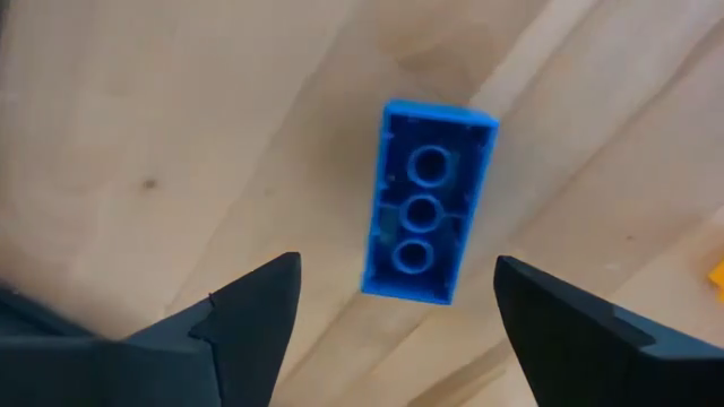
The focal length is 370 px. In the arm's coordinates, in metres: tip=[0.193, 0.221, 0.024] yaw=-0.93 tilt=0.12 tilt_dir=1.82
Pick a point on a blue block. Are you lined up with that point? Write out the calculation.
Blue block: pixel (428, 204)
Going straight down, the gripper lands at: (400, 250)
Gap right in the picture ≈ 0.009 m
Gap up in the picture ≈ 0.016 m
Picture right, in the arm's axes = (cos(yaw), sin(yaw)) = (cos(-0.93), sin(-0.93)) = (0.598, -0.802)
Picture up, in the arm's axes = (-sin(yaw), cos(yaw)) = (0.802, 0.598)
Move = gap right × picture right + gap up × picture up = 0.009 × (0.598, -0.802) + 0.016 × (0.802, 0.598) = (0.018, 0.002) m
New position = tip + move = (0.193, 0.221) + (0.018, 0.002) = (0.211, 0.223) m
Length of the move = √(0.018² + 0.002²) = 0.018 m
Lined up (within 0.02 m)? 0.018 < 0.02, so yes
